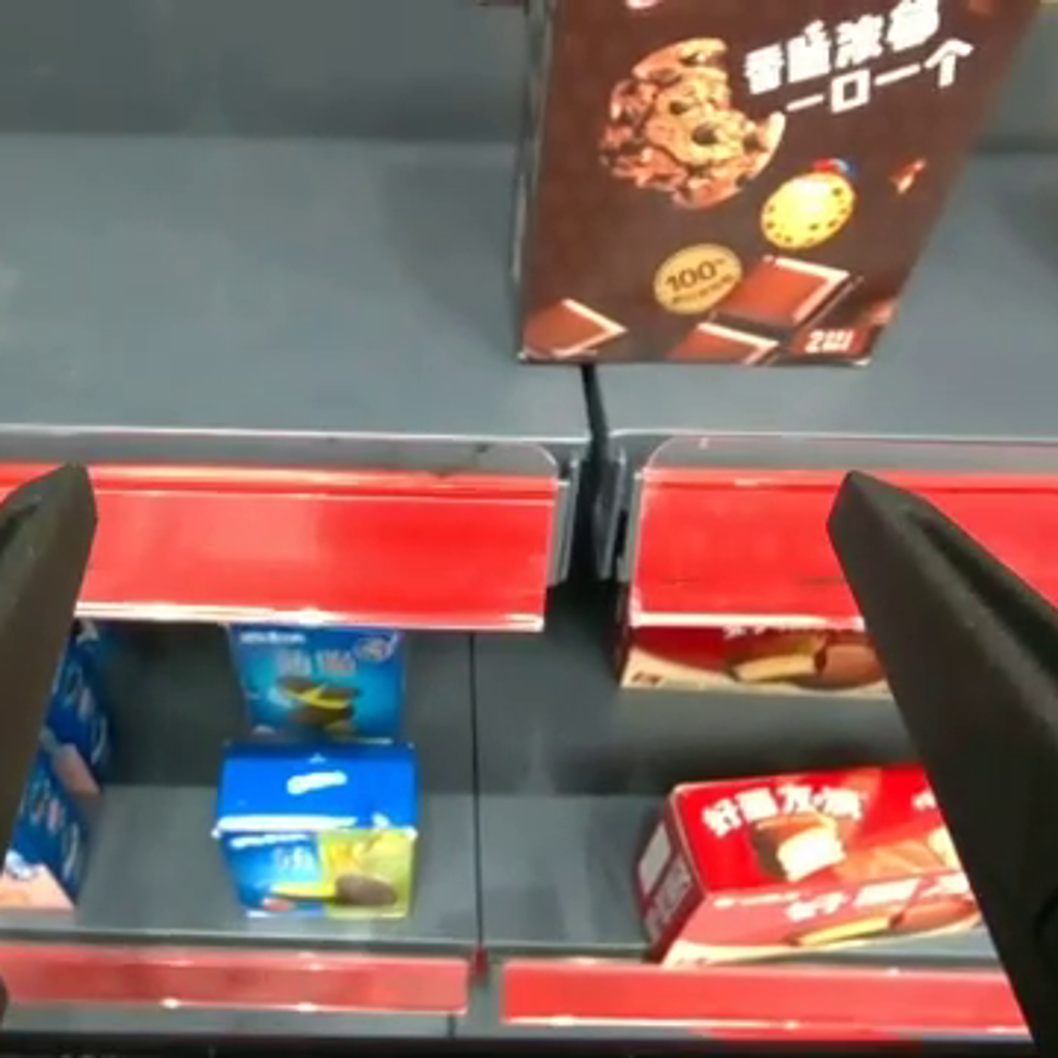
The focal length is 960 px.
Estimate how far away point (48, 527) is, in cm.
10.8
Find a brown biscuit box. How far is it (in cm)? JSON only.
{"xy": [753, 130], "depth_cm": 19.9}
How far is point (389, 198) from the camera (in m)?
0.299
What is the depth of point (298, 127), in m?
0.327
